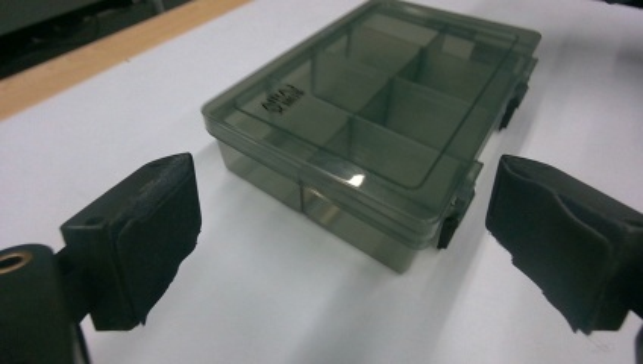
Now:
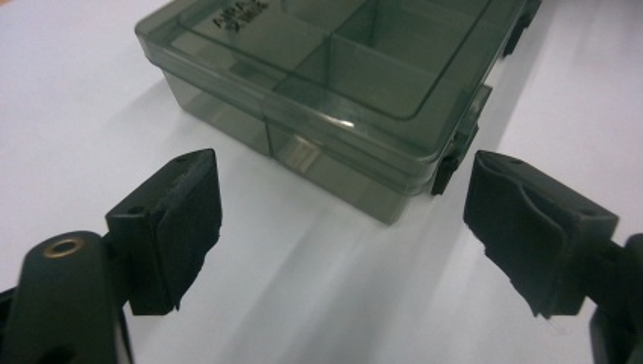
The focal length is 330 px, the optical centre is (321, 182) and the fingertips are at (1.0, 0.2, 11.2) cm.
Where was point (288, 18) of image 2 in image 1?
[320, 103]
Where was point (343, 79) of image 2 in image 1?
[362, 153]
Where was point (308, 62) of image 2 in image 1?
[335, 140]
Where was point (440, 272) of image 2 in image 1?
[446, 316]
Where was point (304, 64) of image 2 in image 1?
[331, 141]
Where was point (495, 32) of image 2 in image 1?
[487, 116]
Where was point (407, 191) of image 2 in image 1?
[416, 246]
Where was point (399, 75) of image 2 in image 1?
[408, 150]
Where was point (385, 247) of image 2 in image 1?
[397, 293]
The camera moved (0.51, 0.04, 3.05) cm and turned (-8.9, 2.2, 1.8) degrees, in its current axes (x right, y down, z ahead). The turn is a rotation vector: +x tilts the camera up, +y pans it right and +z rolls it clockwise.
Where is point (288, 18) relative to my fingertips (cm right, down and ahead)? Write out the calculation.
Match in image 1: (320, 103)
Lens distortion: small
Without the rotation = (320, 103) rotated by (8.9, -2.2, -1.8) degrees = (303, 46)
Disparity in y = 46 - 18 = 28 px
Pixels from centre = 46 - 182 = -136 px
Depth = (focal length × move down - pixels from centre × move ahead) / disparity = (330 × 0.04 - (-136) × 3.05) / 28 = (13.2 - (-414.8)) / 28 = 428 / 28 = 15.3 cm
Right of the camera = (x - centre x) × depth / focal length = (288 - 321) × 15.3 / 330 = -1.5 cm
Down from the camera = (y - centre y) × depth / focal length = (18 - 182) × 15.3 / 330 = -7.6 cm
From the fingertips = (right, down, depth) - fingertips = (-1.5, -7.6, 15.3) - (1.0, 0.2, 11.2) = (-2.5, -7.8, 4.1) cm
Is that point where the fingertips would close? no
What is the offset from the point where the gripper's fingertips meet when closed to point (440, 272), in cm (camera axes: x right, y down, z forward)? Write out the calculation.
Match in image 1: (446, 316)
Lens distortion: small
Without the rotation = (446, 316) rotated by (8.9, -2.2, -1.8) degrees = (429, 255)
Disparity in y = 255 - 272 = -17 px
Pixels from centre = 255 - 182 = 73 px
Depth = (focal length × move down - pixels from centre × move ahead) / disparity = (330 × 0.04 - 73 × 3.05) / (-17) = (13.2 - 222.65) / (-17) = -209.45 / (-17) = 12.3 cm
Right of the camera = (x - centre x) × depth / focal length = (440 - 321) × 12.3 / 330 = 4.4 cm
Down from the camera = (y - centre y) × depth / focal length = (272 - 182) × 12.3 / 330 = 3.4 cm
From the fingertips = (right, down, depth) - fingertips = (4.4, 3.4, 12.3) - (1.0, 0.2, 11.2) = (3.4, 3.2, 1.1) cm
Is that point where the fingertips would close? no
